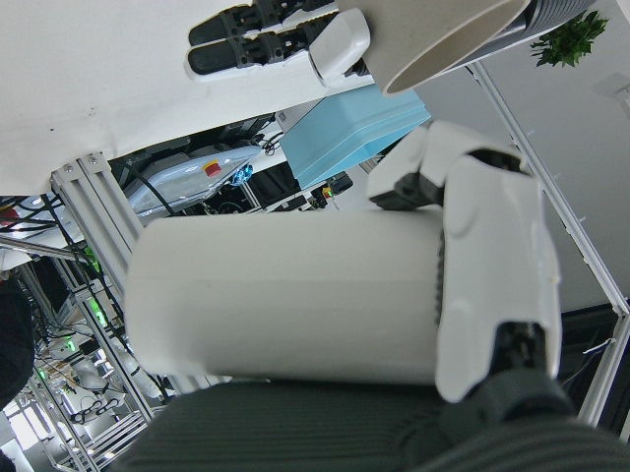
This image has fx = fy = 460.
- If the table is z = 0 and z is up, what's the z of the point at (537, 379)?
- 286 mm.
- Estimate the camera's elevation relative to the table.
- 250 mm.
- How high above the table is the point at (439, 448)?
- 290 mm.
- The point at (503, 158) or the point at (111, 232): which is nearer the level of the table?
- The point at (111, 232).
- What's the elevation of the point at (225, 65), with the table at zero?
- 112 mm.
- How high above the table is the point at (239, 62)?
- 115 mm.
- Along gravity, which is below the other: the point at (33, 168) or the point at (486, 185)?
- The point at (33, 168).
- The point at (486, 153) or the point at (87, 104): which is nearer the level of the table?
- The point at (87, 104).
